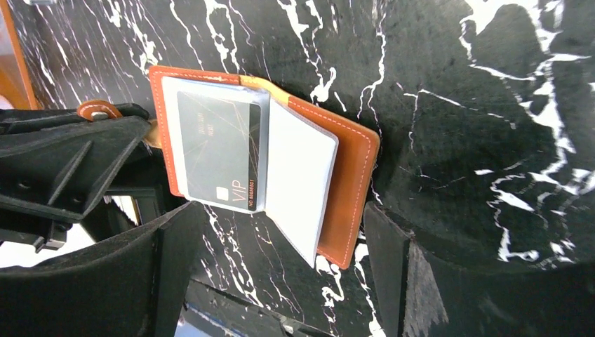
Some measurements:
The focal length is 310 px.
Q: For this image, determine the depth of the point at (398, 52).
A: about 13 cm
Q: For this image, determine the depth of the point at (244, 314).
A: about 38 cm
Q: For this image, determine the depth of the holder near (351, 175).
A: about 16 cm
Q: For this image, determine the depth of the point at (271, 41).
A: about 17 cm
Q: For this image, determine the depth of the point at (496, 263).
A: about 7 cm
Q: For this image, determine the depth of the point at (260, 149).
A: about 19 cm
